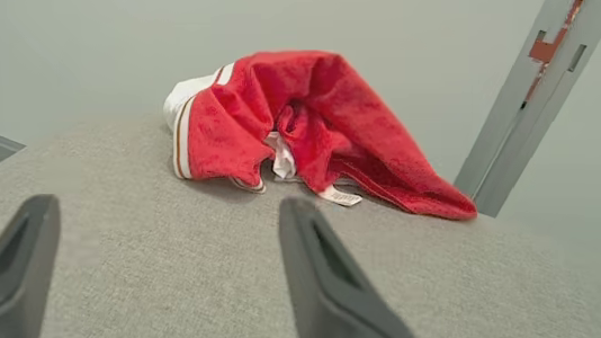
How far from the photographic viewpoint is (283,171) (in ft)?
1.499

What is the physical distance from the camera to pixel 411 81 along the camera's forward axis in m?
0.819

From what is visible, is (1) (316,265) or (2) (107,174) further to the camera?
(2) (107,174)

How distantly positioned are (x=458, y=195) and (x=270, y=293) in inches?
8.81

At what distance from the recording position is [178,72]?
85.7 cm

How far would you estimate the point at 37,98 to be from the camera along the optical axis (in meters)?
0.906

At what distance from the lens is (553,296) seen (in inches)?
16.95

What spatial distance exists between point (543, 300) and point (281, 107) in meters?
0.227

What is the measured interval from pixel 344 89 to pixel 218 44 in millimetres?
423

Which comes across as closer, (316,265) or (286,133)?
(316,265)

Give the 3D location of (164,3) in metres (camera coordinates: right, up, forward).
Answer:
(-0.203, 0.253, 0.820)

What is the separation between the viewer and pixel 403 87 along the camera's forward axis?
0.825 metres

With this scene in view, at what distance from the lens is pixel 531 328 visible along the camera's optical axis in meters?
0.382

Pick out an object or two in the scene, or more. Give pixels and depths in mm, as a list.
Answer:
- garment [311, 129]: 466 mm

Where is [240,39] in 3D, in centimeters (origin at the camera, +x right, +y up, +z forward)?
(-8.9, 19.2, 82.6)

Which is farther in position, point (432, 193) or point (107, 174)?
point (432, 193)

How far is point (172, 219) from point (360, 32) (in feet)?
1.692

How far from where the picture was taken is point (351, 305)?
0.083 metres
